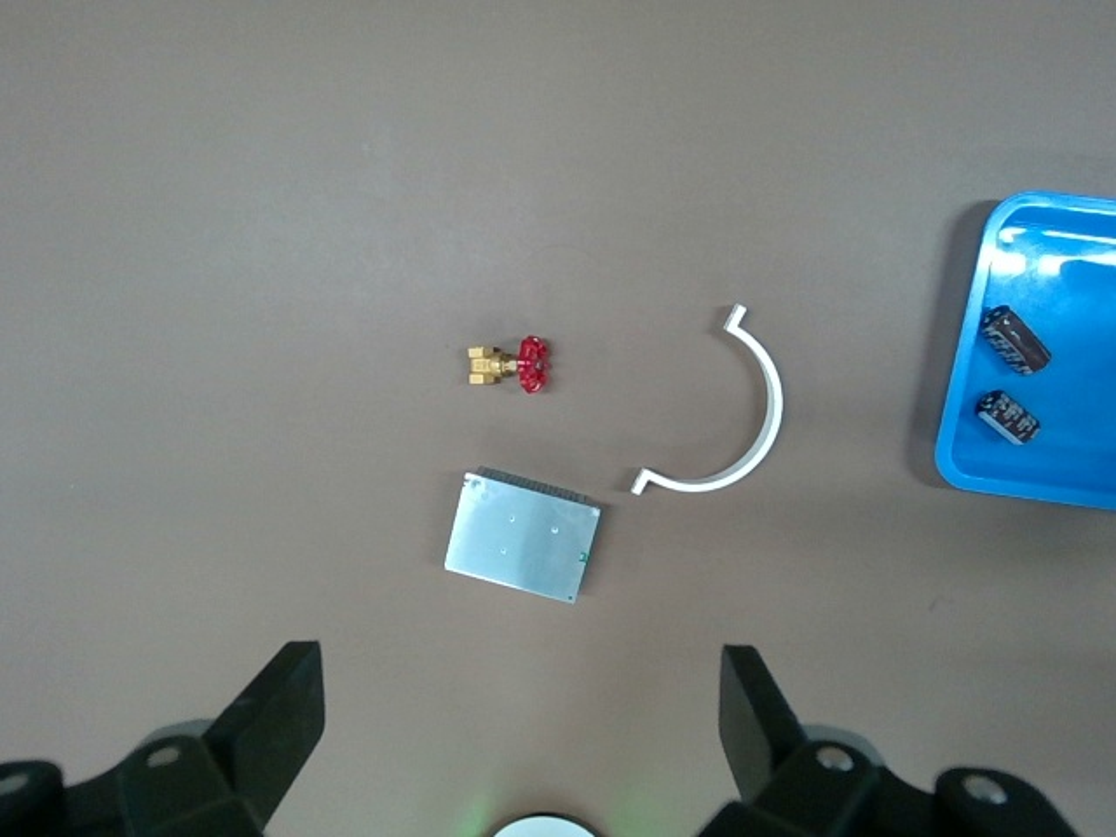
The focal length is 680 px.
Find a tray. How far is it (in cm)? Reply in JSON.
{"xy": [1048, 244], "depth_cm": 59.9}
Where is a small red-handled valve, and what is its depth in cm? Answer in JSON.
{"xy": [490, 365], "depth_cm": 62.5}
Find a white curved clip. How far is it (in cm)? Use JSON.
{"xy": [773, 419], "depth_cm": 62.1}
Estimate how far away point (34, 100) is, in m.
0.63
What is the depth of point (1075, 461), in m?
0.63
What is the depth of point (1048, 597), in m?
0.65
